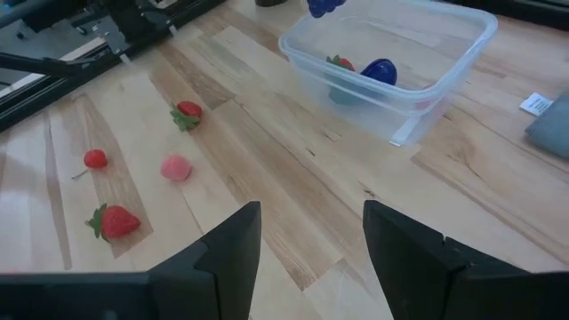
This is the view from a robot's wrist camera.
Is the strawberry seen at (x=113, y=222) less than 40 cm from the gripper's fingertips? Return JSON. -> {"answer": true}
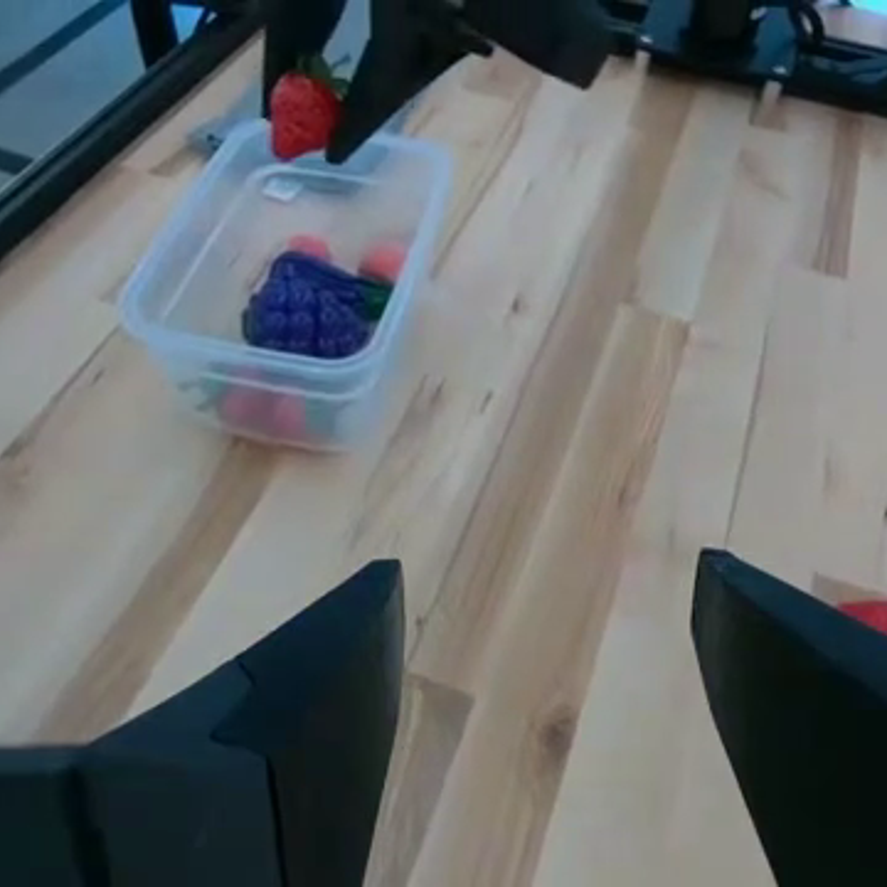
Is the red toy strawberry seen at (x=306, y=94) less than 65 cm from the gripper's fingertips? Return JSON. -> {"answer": true}
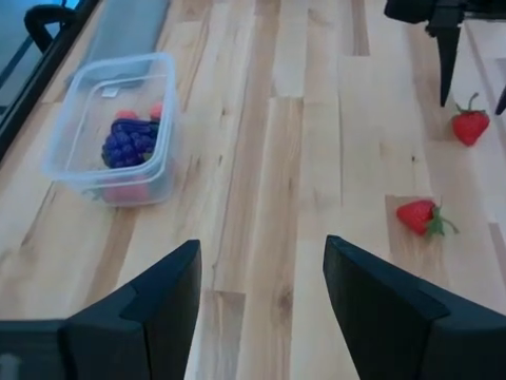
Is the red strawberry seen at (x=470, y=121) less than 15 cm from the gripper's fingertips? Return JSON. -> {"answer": false}
